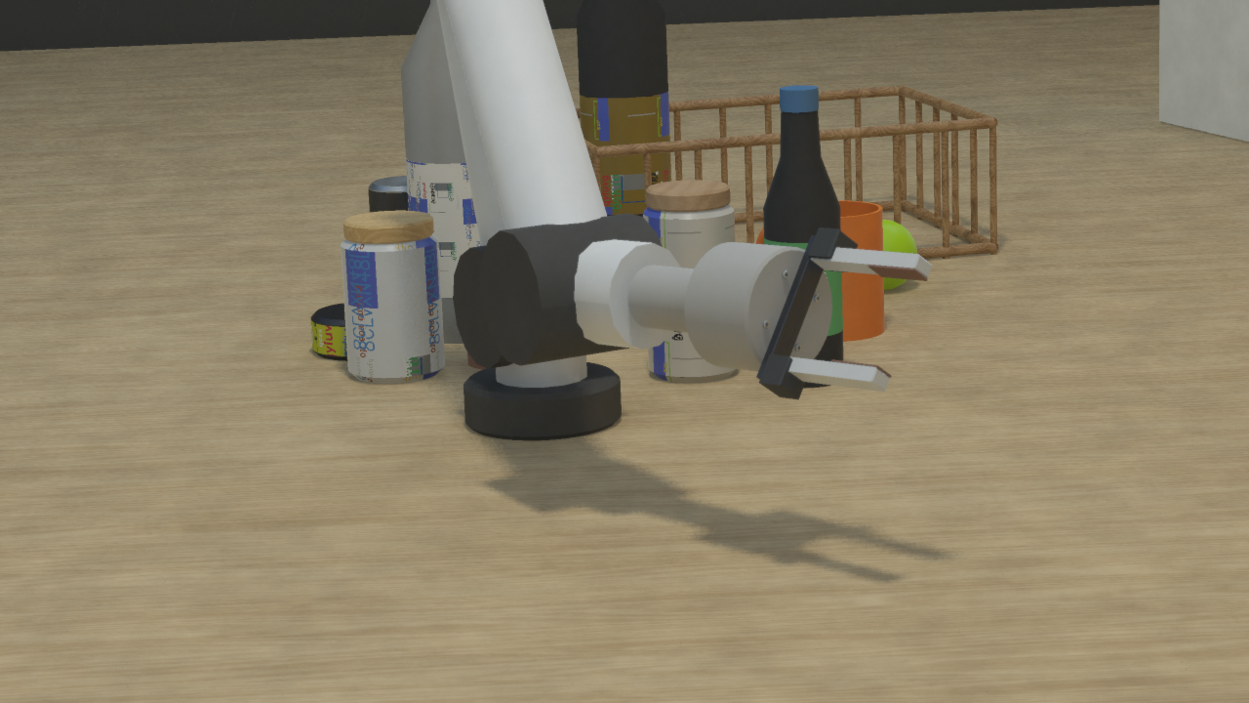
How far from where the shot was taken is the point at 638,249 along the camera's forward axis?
1.778m

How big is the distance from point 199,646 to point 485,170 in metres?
0.552

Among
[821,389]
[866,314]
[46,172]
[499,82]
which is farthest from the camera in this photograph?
[46,172]

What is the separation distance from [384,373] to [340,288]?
1.345 feet

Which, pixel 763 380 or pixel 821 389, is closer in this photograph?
pixel 763 380

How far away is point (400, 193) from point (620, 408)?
440 mm

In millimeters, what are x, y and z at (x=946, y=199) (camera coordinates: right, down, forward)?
(305, -144, 2615)

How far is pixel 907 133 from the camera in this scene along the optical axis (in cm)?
259.2

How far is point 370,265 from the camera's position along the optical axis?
7.178ft

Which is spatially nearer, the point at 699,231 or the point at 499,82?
the point at 499,82

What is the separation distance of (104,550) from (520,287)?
319mm

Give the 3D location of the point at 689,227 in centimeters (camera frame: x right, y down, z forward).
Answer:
(5.1, -9.7, 214.3)

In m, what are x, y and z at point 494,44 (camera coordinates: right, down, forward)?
(-0.091, -0.215, 1.933)

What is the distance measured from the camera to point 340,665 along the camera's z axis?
5.080 ft

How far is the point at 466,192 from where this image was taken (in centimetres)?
231.9

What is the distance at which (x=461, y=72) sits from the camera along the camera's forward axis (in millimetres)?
2035

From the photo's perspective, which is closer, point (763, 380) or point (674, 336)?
point (763, 380)

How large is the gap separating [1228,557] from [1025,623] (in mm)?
179

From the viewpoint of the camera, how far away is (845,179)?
2589mm

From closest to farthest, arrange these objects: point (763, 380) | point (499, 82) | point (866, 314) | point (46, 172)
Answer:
point (763, 380)
point (499, 82)
point (866, 314)
point (46, 172)

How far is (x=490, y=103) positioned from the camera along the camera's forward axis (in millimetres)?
1910

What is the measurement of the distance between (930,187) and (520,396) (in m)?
1.113

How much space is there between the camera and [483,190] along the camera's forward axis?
2031mm
